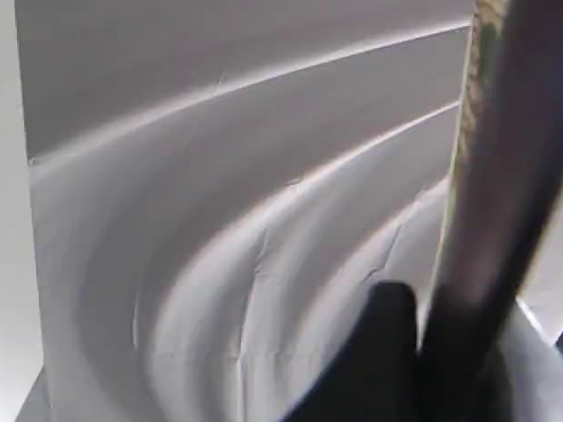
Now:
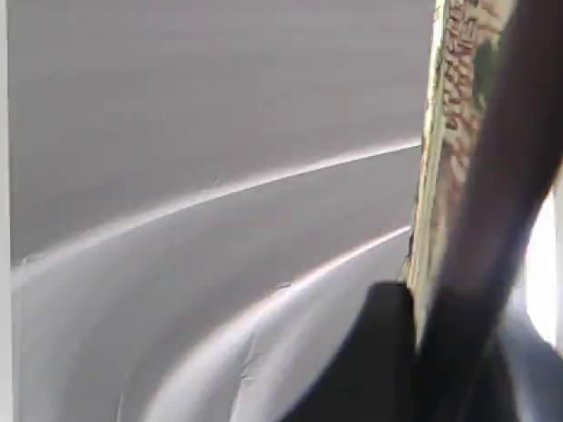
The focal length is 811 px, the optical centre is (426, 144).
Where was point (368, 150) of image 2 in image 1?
[377, 40]
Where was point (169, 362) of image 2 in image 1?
[182, 259]
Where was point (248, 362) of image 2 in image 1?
[261, 258]
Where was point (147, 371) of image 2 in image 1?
[161, 268]
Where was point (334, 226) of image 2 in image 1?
[343, 120]
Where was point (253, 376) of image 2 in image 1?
[267, 271]
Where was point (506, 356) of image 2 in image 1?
on the gripper
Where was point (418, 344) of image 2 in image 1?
on the gripper
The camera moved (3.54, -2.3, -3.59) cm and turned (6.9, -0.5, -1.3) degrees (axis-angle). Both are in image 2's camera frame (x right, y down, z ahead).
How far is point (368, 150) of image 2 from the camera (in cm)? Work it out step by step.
In image 1: (377, 40)
Lens distortion: small
Corrected for the turn = (377, 40) rotated by (-6.9, 0.5, 1.3) degrees = (386, 137)
Parallax in x = 386 - 368 = 18 px
Pixels from centre = 386 - 426 = -40 px
Depth = (focal length · move right - pixels from centre · move ahead) / parallax = (811 · 3.54 - (-40) · (-3.59)) / 18 = (2870.94 - 143.6) / 18 = 2727.34 / 18 = 151.5 cm
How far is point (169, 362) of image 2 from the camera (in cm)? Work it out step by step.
In image 1: (182, 259)
Lens distortion: small
Corrected for the turn = (182, 259) rotated by (-6.9, 0.5, 1.3) degrees = (180, 355)
Parallax in x = 180 - 169 = 11 px
Pixels from centre = 180 - 426 = -246 px
Depth = (focal length · move right - pixels from centre · move ahead) / parallax = (811 · 3.54 - (-246) · (-3.59)) / 11 = (2870.94 - 883.14) / 11 = 1987.8 / 11 = 180.7 cm
